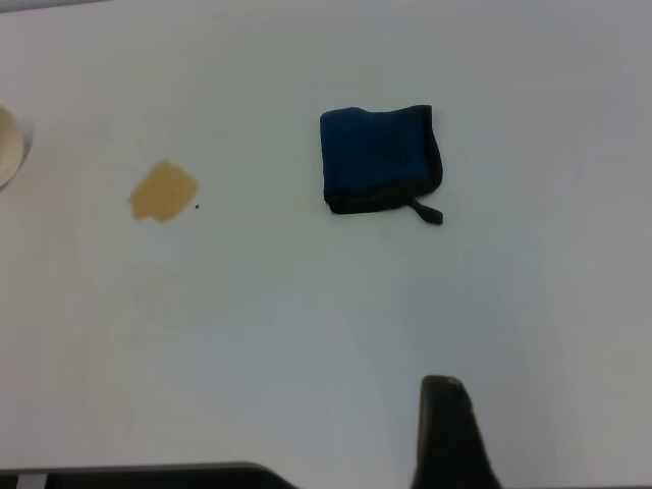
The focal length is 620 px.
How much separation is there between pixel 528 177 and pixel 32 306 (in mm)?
458

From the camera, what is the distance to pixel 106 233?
1.923 ft

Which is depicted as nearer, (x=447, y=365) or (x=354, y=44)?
(x=447, y=365)

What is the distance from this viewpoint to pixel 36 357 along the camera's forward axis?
0.53 metres

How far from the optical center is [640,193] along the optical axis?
0.54 metres

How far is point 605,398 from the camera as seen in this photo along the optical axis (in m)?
0.45

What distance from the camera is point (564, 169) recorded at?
56.3 centimetres

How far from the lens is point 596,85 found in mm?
610

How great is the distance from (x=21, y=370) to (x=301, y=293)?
0.790 feet

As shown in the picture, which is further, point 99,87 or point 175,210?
point 99,87

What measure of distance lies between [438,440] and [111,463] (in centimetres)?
43.6

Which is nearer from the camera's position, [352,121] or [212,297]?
[212,297]

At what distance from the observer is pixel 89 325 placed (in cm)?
53.7

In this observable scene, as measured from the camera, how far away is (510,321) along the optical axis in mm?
493

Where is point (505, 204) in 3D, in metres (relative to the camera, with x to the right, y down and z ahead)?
(0.164, -0.040, 0.551)

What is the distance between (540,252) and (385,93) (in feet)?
0.76

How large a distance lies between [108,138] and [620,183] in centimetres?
49.8

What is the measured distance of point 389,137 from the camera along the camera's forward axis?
59.6 cm

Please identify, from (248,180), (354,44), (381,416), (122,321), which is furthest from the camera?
(354,44)

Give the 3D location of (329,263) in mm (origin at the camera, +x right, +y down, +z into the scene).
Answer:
(8, 12, 541)

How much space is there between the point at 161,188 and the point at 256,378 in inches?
8.80

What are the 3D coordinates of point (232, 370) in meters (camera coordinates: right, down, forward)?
(-0.071, 0.097, 0.499)

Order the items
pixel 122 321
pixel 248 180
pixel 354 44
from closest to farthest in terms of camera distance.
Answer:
1. pixel 122 321
2. pixel 248 180
3. pixel 354 44
